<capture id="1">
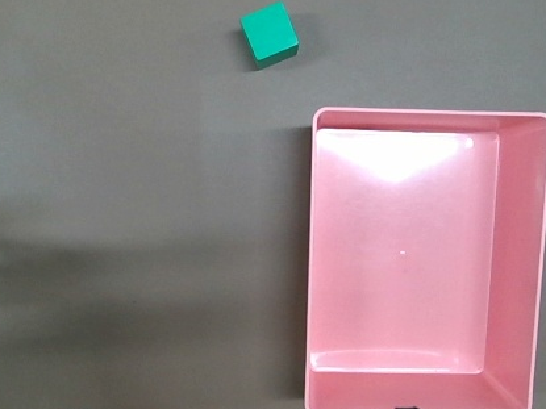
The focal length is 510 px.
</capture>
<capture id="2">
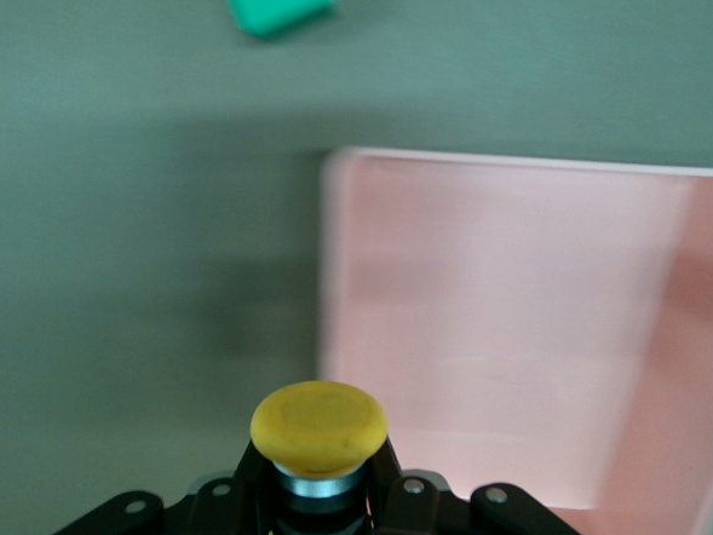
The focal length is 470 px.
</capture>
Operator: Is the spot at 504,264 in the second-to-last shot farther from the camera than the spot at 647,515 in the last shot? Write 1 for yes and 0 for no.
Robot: 1
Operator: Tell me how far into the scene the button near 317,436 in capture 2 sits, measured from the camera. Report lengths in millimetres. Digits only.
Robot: 126
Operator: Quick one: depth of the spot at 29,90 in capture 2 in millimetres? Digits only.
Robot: 324
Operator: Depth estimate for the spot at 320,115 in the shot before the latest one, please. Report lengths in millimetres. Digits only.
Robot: 529
